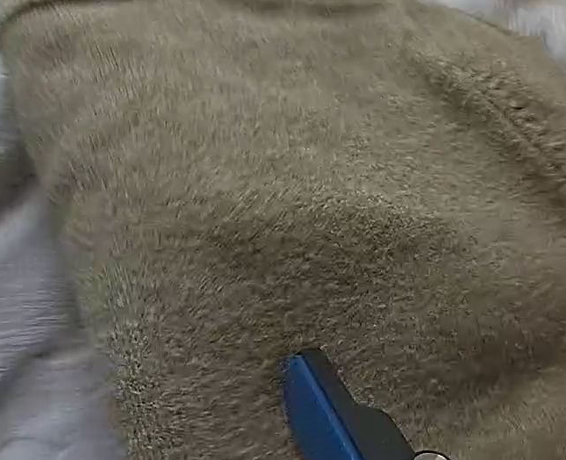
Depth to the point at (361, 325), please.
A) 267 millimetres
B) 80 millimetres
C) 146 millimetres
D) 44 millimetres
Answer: C
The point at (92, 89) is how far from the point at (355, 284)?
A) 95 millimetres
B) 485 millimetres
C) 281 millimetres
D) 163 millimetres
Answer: A
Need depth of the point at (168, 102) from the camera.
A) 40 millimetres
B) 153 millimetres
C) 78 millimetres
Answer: B
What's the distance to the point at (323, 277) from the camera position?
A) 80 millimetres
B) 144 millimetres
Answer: B
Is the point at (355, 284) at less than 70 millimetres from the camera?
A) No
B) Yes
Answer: A
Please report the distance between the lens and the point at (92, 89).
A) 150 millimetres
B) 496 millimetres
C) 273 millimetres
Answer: A
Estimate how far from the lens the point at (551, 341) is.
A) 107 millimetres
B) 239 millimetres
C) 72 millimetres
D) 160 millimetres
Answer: D
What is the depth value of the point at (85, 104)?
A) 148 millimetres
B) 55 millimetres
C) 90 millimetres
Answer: A
